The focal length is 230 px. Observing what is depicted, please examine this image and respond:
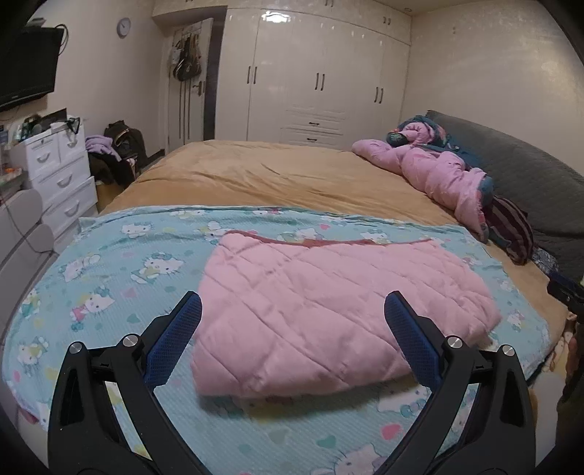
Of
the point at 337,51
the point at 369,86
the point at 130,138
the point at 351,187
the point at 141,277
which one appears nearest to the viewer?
the point at 141,277

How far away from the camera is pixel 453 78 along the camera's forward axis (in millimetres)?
1474

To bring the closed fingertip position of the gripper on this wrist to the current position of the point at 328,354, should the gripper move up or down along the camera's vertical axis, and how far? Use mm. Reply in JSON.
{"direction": "down", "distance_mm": 107}

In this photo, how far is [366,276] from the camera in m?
0.35

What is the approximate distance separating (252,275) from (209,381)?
161 mm

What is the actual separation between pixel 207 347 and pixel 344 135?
2894 millimetres

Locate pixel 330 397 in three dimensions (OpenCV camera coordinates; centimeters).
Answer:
(5.6, 23.7, 25.7)

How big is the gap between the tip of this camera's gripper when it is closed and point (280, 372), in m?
0.15

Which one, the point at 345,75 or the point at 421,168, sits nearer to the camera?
the point at 421,168

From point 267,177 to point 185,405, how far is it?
0.91m

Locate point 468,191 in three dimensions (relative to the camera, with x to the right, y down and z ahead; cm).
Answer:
(80.6, -18.9, 78.0)

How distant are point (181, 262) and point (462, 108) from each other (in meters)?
2.55

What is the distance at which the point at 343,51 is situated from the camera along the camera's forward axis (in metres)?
2.02

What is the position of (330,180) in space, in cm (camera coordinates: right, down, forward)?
(18.7, -25.5, 106.0)

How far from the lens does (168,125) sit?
269.7cm

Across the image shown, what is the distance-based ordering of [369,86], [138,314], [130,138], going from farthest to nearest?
1. [369,86]
2. [130,138]
3. [138,314]

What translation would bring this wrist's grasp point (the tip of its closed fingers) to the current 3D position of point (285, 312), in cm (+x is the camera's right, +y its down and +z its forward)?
(-0.7, 6.7, 14.5)

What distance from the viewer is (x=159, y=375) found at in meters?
0.06

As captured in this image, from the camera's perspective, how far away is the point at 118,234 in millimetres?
483

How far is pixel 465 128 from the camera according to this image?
1.36 m

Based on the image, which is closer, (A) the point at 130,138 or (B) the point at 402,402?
(B) the point at 402,402

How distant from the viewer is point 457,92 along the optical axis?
4.872 ft

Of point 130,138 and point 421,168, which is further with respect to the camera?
point 130,138

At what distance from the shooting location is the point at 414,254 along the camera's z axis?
0.44m

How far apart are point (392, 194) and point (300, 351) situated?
1.00 metres

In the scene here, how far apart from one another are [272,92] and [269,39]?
2.308 feet

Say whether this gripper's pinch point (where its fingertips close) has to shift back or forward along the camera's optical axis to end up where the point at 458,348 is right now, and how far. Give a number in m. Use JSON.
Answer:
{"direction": "back", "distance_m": 0.072}
